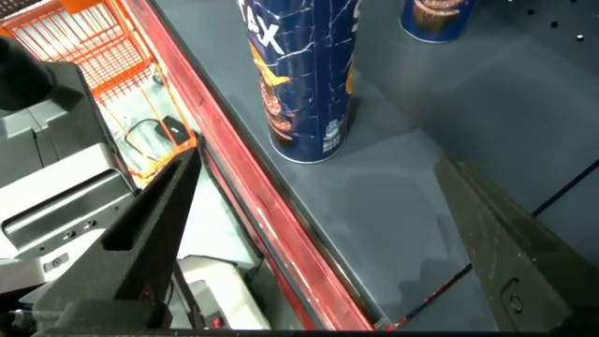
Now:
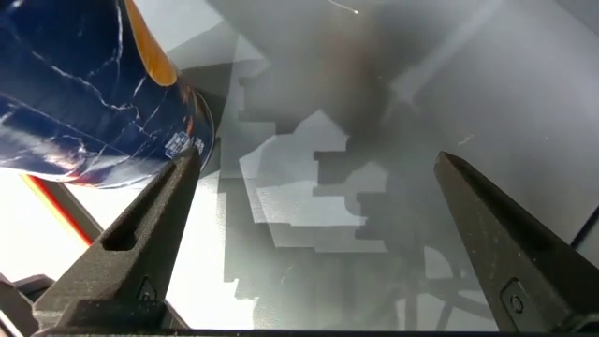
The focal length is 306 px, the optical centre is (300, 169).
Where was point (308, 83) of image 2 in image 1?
[380, 81]
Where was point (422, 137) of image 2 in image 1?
[453, 115]
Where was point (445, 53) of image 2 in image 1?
[474, 70]
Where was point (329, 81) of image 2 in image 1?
[393, 81]
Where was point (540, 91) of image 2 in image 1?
[545, 96]
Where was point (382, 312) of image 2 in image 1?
[414, 207]
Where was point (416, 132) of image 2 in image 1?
[448, 112]
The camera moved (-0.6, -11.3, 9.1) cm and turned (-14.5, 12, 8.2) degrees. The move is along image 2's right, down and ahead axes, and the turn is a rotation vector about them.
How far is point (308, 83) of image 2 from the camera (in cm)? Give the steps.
Match in image 1: (380, 81)
Lens distortion: small
With the camera's turn undone = (380, 81) rotated by (14.5, -12, -8.2) degrees = (299, -15)
Shift in y = -15 − 83 = -98 px
Pixels from centre = -15 − 169 = -184 px
Depth = (focal length × move down − pixels from centre × move ahead) / shift = (306 × (-11.3) − (-184) × 9.1) / (-98) = (-3457.8 − (-1674.4)) / (-98) = -1783.4 / (-98) = 18.2 cm
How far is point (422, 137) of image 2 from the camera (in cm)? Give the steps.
Match in image 1: (453, 115)
Lens distortion: small
With the camera's turn undone = (453, 115) rotated by (14.5, -12, -8.2) degrees = (374, 20)
Shift in y = 20 − 137 = -117 px
Pixels from centre = 20 − 169 = -149 px
Depth = (focal length × move down − pixels from centre × move ahead) / shift = (306 × (-11.3) − (-149) × 9.1) / (-117) = (-3457.8 − (-1355.9)) / (-117) = -2101.9 / (-117) = 18.0 cm
